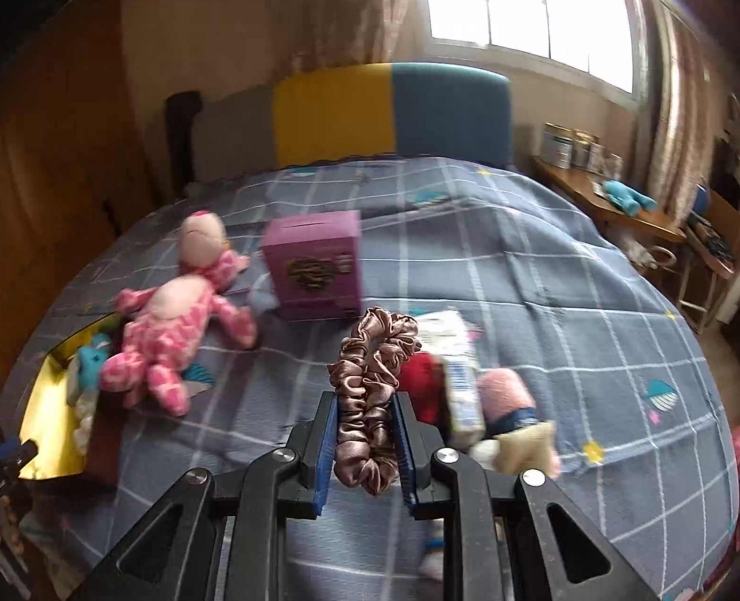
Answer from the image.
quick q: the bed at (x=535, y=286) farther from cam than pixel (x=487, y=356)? yes
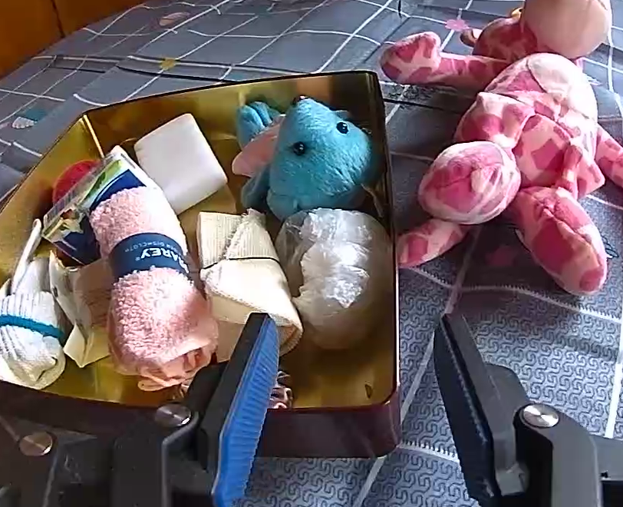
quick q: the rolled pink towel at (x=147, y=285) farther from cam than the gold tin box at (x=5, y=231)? no
